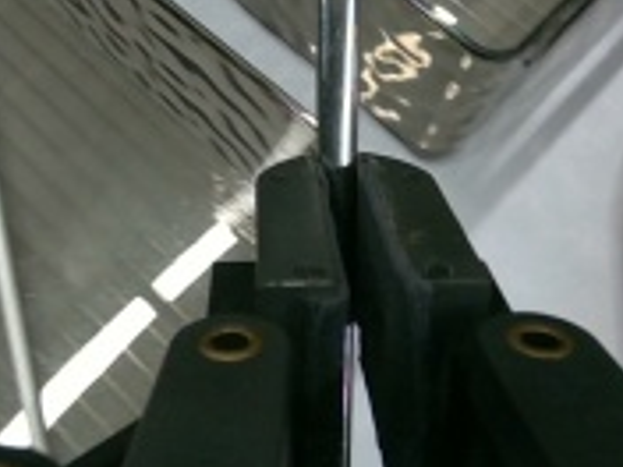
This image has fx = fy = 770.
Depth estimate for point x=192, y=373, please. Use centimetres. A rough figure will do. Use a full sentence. The camera sees point x=192, y=373 at a depth of 7 cm.
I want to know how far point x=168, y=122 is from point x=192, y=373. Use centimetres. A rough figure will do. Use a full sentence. Measured in 3D, the distance from point x=168, y=122 to point x=192, y=373 is 22 cm.
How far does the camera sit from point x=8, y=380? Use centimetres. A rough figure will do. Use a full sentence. Point x=8, y=380 sits 24 cm from the camera.
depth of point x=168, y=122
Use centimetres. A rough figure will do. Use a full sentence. The depth of point x=168, y=122 is 27 cm.
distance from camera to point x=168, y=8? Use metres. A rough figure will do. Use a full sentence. The camera sees point x=168, y=8 at a depth of 0.21 m.
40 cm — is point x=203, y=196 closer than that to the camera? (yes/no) Yes
